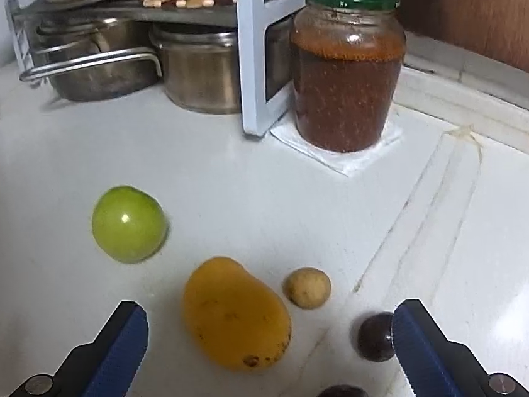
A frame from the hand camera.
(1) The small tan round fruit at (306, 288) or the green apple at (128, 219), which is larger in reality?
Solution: the green apple
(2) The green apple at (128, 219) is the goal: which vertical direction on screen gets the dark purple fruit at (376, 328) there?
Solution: up
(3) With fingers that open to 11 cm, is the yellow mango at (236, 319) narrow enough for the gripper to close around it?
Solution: yes
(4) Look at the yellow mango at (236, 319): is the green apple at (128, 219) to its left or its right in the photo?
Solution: left
